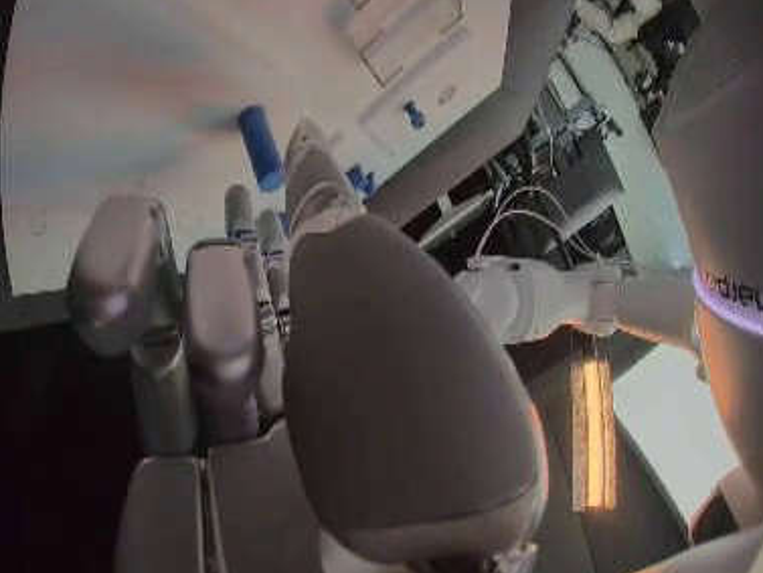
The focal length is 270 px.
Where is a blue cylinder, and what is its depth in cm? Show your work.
Pixel: (264, 156)
Opposite edges: (248, 107), (275, 190)
Span in pixels = √((275 - 248)² + (190 - 107)²) = 87 px
Physical span ≈ 4.3 cm
Distance = focal length · physical span / span in pixels = 270 · 4.3 / 87 = 13.3 cm
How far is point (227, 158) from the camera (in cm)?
16.5
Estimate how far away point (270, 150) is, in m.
0.131
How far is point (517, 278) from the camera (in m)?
0.354
